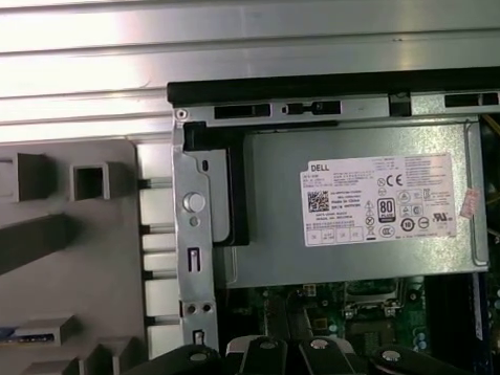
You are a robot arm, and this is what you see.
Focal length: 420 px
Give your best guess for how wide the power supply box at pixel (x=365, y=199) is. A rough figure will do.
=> 8 cm, roughly.
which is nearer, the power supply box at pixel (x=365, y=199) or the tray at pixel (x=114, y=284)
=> The power supply box, by the look of it.
